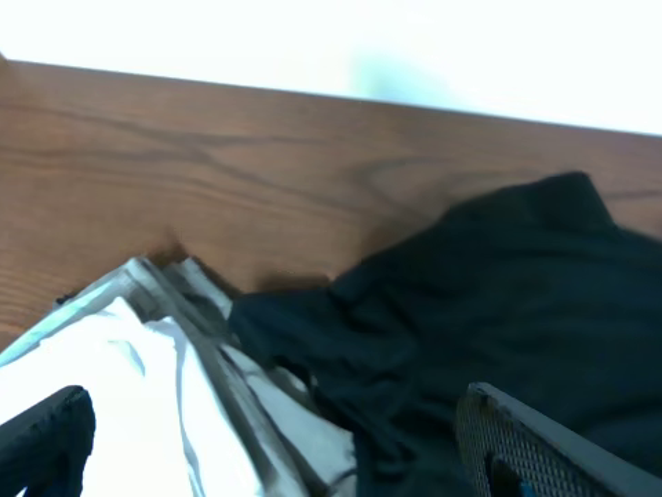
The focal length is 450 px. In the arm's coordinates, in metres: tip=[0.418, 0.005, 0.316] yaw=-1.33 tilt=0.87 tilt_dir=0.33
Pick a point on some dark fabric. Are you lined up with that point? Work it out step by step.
Dark fabric: pixel (528, 301)
Where the gripper would land if lowered straight down: (311, 433)
Offset right in the image ≈ 0.199 m
Offset up in the image ≈ 0.113 m
Image right, in the arm's axes = (cos(yaw), sin(yaw)) = (cos(-1.33), sin(-1.33)) = (0.238, -0.971)
Image up, in the arm's axes = (-sin(yaw), cos(yaw)) = (0.971, 0.238)
Move = offset right × image right + offset up × image up = 0.199 × (0.238, -0.971) + 0.113 × (0.971, 0.238) = (0.157, -0.166) m
Goal = tip + move = (0.418, 0.005) + (0.157, -0.166) = (0.575, -0.161) m
Length of the move = √(0.157² + (-0.166)²) = 0.228 m
Lined up (within 0.02 m)? 0.228 ≥ 0.02, so no
